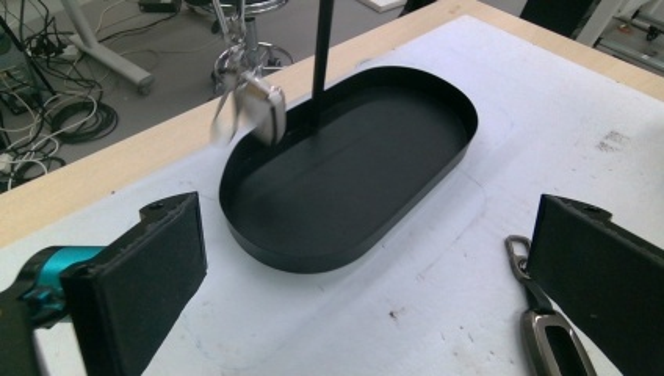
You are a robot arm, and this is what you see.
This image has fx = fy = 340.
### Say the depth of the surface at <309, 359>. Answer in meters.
0.233

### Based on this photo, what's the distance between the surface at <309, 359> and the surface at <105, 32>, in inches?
78.1

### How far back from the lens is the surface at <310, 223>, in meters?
0.300

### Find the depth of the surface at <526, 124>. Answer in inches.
16.0

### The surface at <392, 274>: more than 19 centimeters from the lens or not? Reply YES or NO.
YES

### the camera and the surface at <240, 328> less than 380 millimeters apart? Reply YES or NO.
YES

